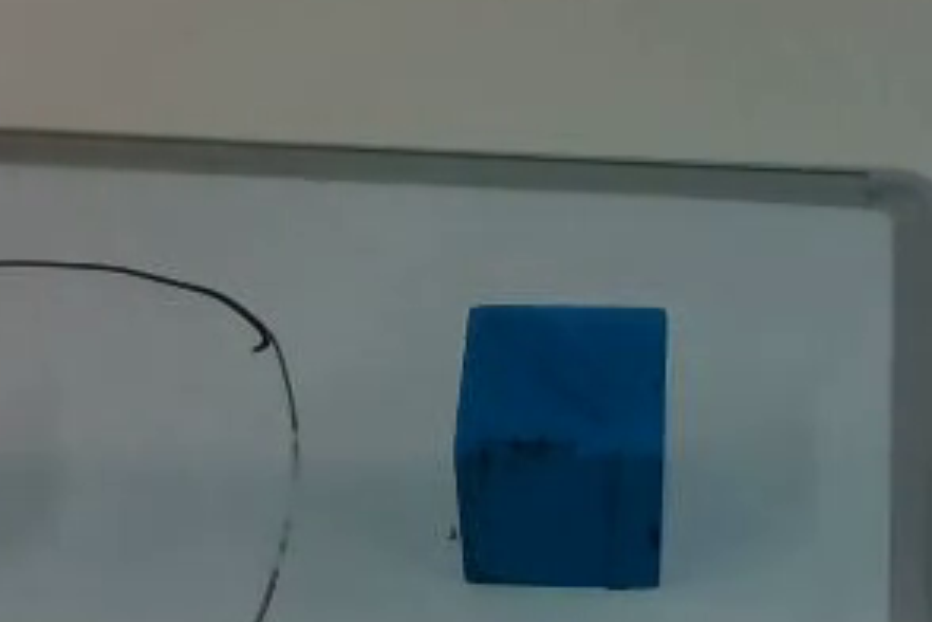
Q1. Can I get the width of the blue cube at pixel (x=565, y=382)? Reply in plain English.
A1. 4.8 cm

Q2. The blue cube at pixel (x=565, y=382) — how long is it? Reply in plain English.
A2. 6.7 cm.

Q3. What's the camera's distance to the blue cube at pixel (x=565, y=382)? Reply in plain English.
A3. It's roughly 45.1 cm from the lens.

